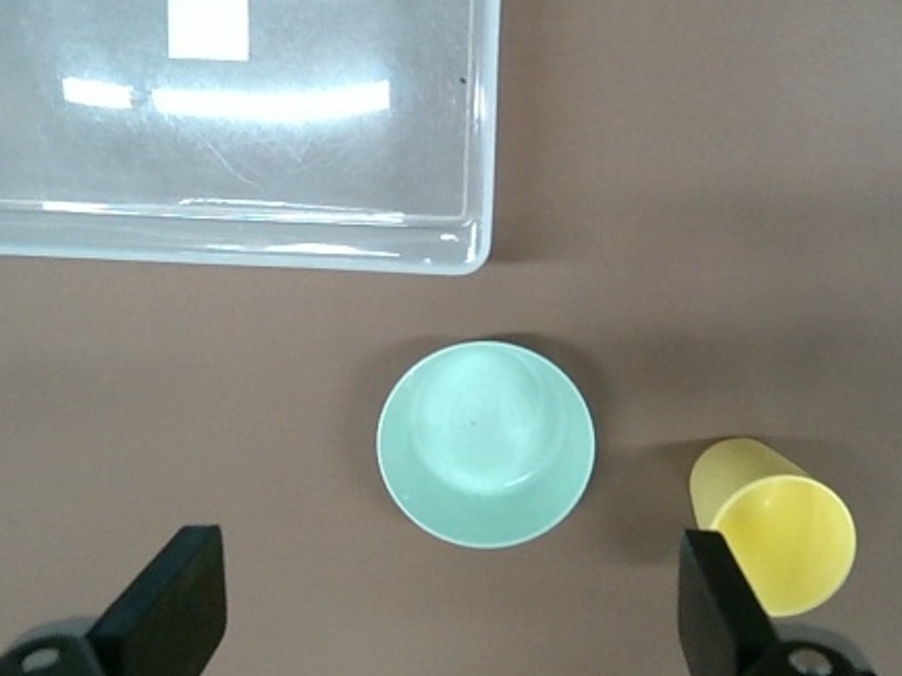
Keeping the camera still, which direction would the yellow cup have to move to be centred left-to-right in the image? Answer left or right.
Left
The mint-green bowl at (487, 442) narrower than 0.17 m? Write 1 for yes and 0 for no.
1
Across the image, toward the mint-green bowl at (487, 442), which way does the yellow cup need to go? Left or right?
Left
